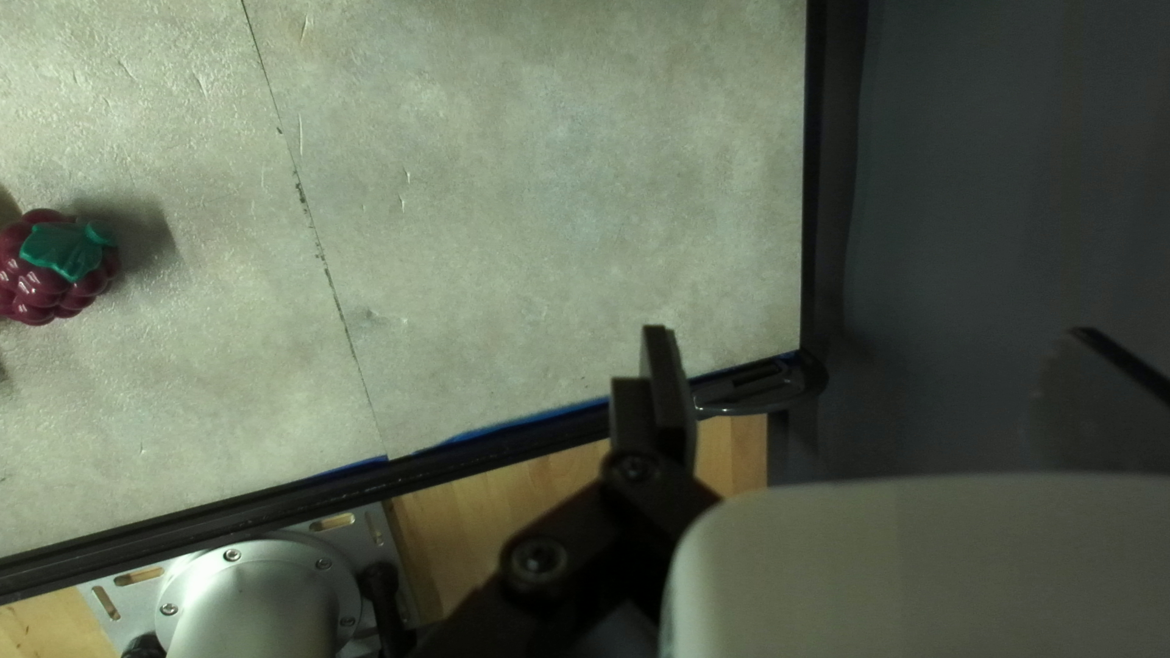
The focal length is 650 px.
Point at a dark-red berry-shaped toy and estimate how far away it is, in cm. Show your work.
Location: (58, 252)
Endpoints: (60, 212), (60, 317)
Size in pixels = 317 - 212 = 105 px
True size ≈ 5.0 cm
Depth = focal length × true size / size in pixels = 650 × 5.0 / 105 = 31.0 cm
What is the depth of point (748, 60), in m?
0.392
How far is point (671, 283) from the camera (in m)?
0.437
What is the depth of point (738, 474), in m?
0.529
